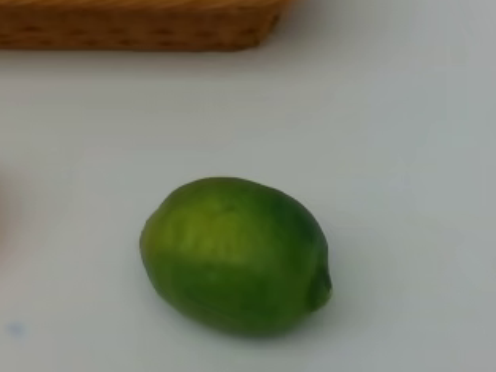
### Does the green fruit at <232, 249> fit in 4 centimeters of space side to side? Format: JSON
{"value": false}

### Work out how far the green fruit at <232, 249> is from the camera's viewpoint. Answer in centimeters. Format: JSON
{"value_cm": 38.6}

